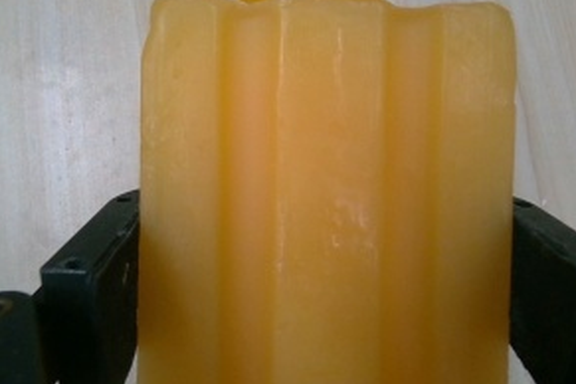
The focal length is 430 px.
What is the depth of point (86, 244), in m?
0.071
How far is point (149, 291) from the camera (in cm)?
7.8
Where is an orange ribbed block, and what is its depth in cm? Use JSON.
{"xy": [329, 105], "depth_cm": 7.3}
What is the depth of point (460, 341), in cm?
7.5
